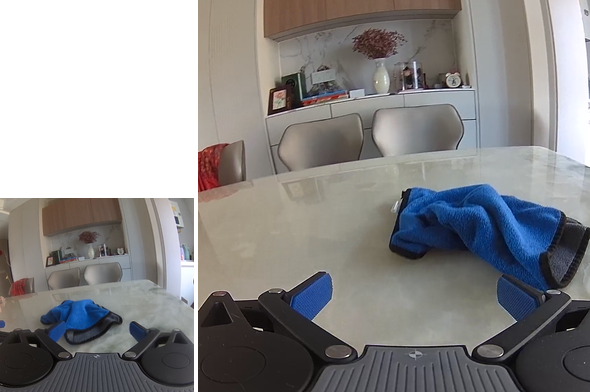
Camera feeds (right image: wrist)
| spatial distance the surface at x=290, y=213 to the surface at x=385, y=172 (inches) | 9.9 |
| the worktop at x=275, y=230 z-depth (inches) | 15.4 |
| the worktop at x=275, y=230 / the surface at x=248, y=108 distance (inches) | 52.5 |
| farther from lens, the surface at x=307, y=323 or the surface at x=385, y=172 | surface at x=385, y=172 |
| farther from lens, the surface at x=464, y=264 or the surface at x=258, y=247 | surface at x=258, y=247 |
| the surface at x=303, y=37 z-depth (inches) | 59.9 |
